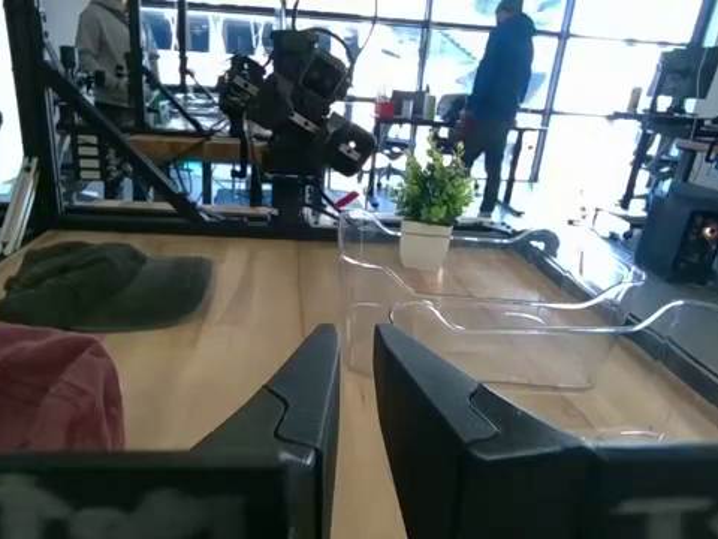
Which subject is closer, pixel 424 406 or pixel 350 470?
pixel 424 406

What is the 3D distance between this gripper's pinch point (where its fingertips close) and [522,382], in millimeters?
362

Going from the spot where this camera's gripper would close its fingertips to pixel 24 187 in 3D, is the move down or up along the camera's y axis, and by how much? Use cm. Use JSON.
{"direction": "up", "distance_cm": 13.2}

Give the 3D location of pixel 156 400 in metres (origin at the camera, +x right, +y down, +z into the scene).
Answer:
(-0.155, 0.100, 0.359)

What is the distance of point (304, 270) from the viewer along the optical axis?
2.104 ft

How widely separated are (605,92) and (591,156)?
497 mm

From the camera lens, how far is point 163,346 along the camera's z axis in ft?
1.416

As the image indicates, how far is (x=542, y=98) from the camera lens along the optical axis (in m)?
4.013

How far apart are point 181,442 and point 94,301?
204 mm

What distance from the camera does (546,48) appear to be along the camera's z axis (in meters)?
3.895

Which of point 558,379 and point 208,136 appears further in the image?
point 208,136

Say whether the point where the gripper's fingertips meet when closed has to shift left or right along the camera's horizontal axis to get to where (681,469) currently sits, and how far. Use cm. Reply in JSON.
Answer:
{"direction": "right", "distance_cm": 2.2}

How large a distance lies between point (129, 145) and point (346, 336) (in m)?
0.438

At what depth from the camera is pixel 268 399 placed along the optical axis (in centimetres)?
6.9

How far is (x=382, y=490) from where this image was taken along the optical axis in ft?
0.993

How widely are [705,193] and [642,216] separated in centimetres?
54.5

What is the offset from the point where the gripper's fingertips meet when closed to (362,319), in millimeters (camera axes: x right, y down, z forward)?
(1, 34, 411)

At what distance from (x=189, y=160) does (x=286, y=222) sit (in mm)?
963

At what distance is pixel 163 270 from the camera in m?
0.520

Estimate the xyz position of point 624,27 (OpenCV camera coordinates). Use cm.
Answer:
(199.8, -182.7, 382.9)

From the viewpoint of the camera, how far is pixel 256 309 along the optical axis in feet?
1.714

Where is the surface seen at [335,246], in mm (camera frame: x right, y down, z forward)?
(-37, -35, 748)

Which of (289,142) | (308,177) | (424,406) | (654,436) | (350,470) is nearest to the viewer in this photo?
(424,406)

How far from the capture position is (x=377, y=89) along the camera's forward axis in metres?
3.721

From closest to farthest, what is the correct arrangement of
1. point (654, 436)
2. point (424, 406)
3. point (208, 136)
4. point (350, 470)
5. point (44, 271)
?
point (424, 406)
point (350, 470)
point (654, 436)
point (44, 271)
point (208, 136)

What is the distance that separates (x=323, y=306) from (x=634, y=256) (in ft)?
11.645
